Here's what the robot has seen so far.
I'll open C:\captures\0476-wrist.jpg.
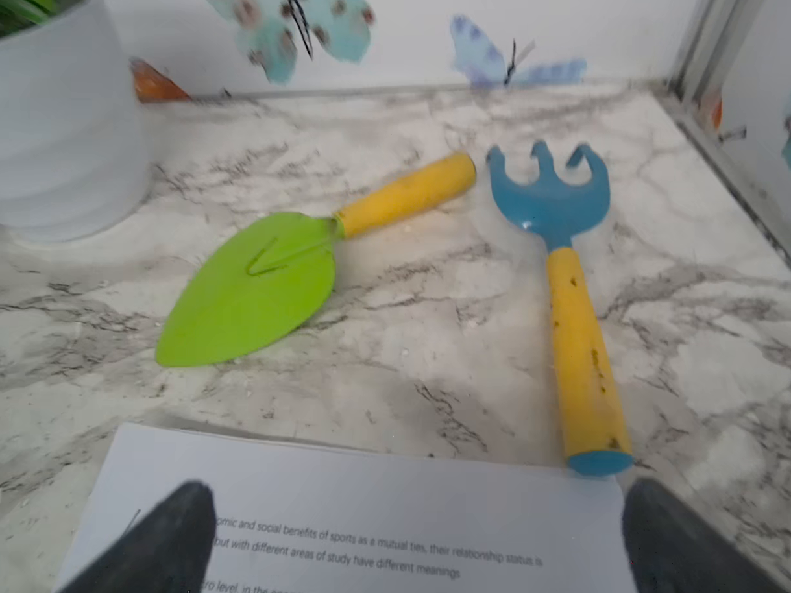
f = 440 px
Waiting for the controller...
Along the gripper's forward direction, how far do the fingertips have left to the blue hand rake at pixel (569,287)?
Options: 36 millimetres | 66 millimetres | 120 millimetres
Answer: 120 millimetres
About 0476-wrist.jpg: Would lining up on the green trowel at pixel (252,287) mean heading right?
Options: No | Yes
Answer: No
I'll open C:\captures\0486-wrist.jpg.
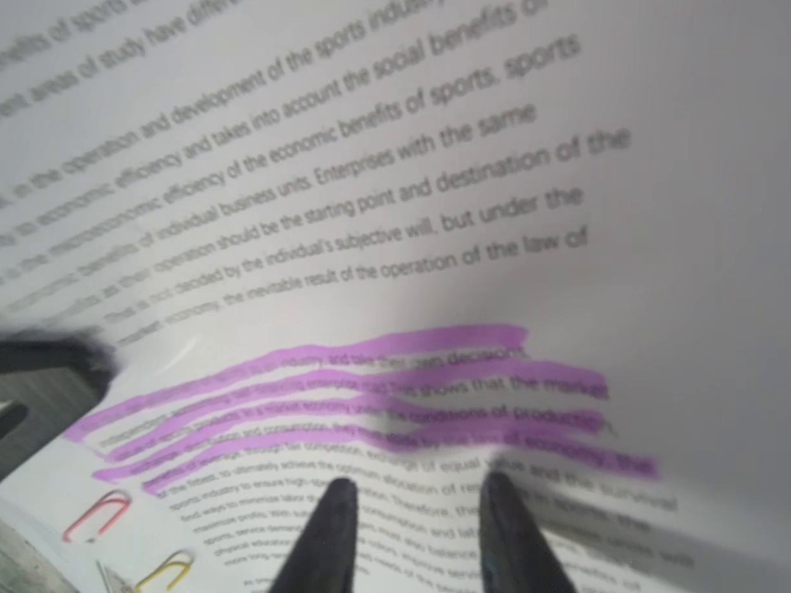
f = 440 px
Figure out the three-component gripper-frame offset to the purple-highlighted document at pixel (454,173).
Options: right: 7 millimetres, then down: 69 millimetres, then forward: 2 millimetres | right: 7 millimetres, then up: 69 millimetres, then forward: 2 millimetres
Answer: right: 7 millimetres, then up: 69 millimetres, then forward: 2 millimetres
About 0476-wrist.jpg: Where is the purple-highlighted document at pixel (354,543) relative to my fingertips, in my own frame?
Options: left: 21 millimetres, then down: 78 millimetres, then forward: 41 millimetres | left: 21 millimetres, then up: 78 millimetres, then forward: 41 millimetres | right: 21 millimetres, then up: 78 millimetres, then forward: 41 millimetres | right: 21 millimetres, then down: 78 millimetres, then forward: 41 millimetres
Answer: left: 21 millimetres, then down: 78 millimetres, then forward: 41 millimetres
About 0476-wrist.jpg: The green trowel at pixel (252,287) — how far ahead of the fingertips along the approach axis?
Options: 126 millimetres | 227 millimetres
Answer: 126 millimetres
